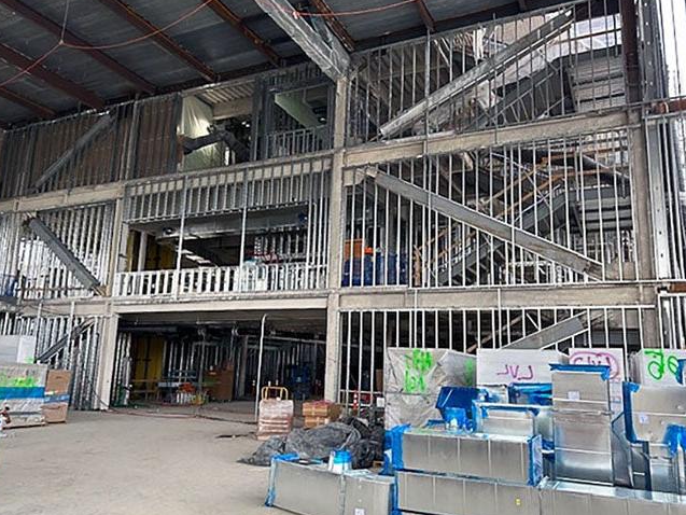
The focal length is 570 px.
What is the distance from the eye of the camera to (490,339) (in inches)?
491

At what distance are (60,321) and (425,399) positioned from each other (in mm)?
13602

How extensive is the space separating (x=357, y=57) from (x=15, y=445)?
1147 centimetres

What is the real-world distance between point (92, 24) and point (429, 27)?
866cm

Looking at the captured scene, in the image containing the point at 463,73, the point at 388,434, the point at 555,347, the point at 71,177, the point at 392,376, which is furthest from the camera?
the point at 71,177

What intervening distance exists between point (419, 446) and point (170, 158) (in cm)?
1432

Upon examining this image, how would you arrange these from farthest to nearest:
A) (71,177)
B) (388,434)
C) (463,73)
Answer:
(71,177) → (463,73) → (388,434)

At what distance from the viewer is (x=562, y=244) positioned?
1484 cm

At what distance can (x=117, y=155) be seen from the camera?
18.2 metres

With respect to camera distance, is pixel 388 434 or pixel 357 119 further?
pixel 357 119

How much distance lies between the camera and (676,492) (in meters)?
4.62

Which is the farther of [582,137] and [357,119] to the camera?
[357,119]

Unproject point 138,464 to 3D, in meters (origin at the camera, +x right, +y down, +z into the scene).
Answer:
(-2.99, 3.03, 8.31)

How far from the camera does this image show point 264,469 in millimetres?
8248

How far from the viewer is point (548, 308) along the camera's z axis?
10.9 meters

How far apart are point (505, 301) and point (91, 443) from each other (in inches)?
326

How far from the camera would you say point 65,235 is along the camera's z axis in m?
18.5

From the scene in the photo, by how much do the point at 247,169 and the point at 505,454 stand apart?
12.3 meters

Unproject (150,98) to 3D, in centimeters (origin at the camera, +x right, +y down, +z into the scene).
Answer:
(-610, -503, 1796)

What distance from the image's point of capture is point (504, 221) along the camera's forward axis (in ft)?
40.2

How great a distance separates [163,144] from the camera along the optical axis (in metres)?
17.5

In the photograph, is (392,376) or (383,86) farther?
(383,86)

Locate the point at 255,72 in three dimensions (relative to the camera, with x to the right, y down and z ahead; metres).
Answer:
(-2.55, -5.41, 16.56)
